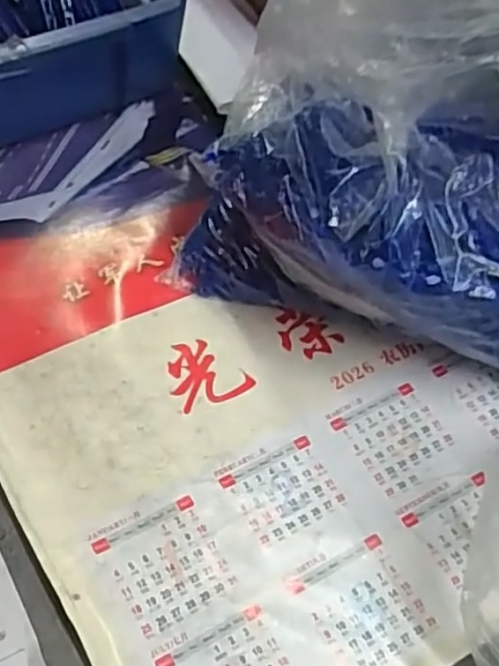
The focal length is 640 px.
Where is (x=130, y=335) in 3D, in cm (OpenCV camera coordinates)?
(-7.8, 0.5, 41.7)

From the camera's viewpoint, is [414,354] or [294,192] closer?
[294,192]

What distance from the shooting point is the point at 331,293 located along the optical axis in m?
0.412

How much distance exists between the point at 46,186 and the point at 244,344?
19.2 centimetres

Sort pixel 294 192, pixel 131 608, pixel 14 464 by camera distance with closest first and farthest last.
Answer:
1. pixel 131 608
2. pixel 14 464
3. pixel 294 192

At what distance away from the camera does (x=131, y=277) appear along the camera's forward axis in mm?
442

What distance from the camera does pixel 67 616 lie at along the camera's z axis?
29.6 centimetres

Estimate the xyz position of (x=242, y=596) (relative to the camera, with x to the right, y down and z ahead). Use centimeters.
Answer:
(-0.3, 14.2, 32.3)

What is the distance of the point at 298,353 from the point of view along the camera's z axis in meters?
0.430

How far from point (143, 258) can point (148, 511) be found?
0.602 ft

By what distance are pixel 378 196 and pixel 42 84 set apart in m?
0.253

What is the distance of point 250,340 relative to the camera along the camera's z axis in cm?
43.0

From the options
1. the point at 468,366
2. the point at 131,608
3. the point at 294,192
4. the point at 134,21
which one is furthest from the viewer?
the point at 134,21

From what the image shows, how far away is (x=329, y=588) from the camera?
335mm

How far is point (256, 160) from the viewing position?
406mm

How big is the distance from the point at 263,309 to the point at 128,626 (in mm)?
227

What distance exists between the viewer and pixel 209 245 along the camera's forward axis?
0.444 meters

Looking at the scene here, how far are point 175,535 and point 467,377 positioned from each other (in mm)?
217

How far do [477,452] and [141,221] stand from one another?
0.901 feet

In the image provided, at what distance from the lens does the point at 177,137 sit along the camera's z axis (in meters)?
0.534

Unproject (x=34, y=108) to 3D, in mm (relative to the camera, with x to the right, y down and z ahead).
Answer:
(-157, -154, 488)

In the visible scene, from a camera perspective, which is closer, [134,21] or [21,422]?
[21,422]
